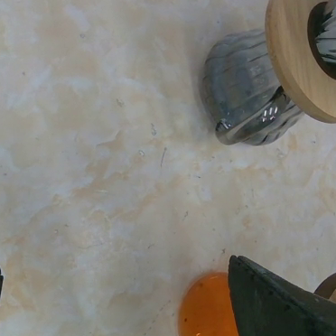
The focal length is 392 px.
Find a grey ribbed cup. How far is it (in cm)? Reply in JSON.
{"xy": [247, 90], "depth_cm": 32.2}
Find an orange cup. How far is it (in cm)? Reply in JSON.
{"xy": [211, 324], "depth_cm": 32.5}
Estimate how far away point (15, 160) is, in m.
0.29
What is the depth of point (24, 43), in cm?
30.3
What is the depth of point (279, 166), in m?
0.41
